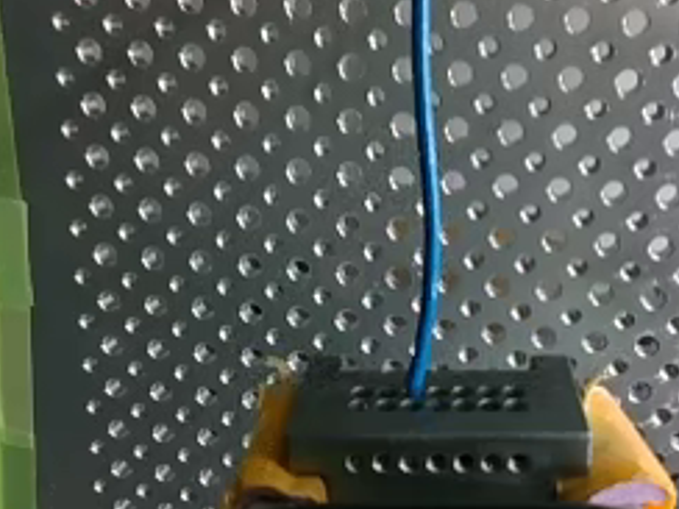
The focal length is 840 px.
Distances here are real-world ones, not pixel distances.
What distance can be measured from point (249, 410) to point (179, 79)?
0.454 feet

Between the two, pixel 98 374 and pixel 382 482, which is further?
pixel 98 374

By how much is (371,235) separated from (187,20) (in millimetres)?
103

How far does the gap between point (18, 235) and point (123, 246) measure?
0.146 feet

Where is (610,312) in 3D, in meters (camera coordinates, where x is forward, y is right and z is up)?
(0.318, 0.106, -0.023)

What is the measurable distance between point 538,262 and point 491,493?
8.43 inches

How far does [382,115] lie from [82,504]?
22.7 centimetres

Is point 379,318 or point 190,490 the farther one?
point 190,490

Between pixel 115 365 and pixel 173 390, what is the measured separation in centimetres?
2.7

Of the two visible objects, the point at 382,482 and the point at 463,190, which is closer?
the point at 382,482

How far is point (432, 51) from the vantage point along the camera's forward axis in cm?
30.6

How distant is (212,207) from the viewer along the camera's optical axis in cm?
33.9

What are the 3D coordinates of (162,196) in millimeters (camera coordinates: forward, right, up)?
(342, -69, 23)

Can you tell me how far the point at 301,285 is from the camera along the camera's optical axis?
1.119 ft

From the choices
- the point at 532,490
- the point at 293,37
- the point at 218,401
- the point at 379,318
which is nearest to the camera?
the point at 532,490

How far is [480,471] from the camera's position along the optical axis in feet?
0.371

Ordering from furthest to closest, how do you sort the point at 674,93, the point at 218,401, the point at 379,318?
the point at 218,401
the point at 379,318
the point at 674,93

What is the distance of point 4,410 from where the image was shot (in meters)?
0.386

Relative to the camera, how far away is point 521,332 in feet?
1.076

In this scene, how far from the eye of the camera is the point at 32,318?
369 millimetres

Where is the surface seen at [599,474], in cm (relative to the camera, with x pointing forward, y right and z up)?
(11.1, 3.6, -3.0)

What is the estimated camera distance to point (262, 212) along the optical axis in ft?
1.101

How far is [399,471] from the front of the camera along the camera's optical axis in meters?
0.115
